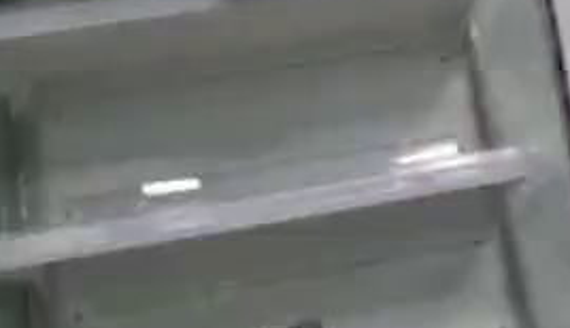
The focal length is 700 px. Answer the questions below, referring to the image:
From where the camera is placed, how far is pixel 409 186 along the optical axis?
3.374 ft

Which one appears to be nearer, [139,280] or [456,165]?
[456,165]

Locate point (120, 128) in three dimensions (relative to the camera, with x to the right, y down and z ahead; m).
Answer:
(-0.317, -0.070, 1.487)

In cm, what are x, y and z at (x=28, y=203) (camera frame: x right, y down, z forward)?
(-48.4, 7.6, 148.1)

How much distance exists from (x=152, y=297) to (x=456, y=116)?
70.2 cm

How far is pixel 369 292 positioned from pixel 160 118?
0.544 m

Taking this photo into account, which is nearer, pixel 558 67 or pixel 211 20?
pixel 558 67

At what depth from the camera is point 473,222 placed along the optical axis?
1379 millimetres

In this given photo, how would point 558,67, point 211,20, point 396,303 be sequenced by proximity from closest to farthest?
1. point 558,67
2. point 211,20
3. point 396,303

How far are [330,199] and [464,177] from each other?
0.204 meters

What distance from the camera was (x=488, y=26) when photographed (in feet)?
4.142

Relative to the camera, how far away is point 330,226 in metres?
1.400

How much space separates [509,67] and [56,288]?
0.937 m

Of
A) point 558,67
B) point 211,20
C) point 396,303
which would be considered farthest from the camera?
point 396,303

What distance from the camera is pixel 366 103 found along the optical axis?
4.799ft

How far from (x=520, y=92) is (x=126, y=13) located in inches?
24.31

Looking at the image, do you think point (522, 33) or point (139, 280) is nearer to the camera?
point (522, 33)

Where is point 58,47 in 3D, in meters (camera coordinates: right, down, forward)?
(-0.350, -0.185, 1.207)

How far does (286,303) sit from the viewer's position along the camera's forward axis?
1392 millimetres

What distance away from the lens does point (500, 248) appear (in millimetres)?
1362

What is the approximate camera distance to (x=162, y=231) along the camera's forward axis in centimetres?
104.0

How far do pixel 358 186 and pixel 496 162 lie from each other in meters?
0.216

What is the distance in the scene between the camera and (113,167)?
1481mm
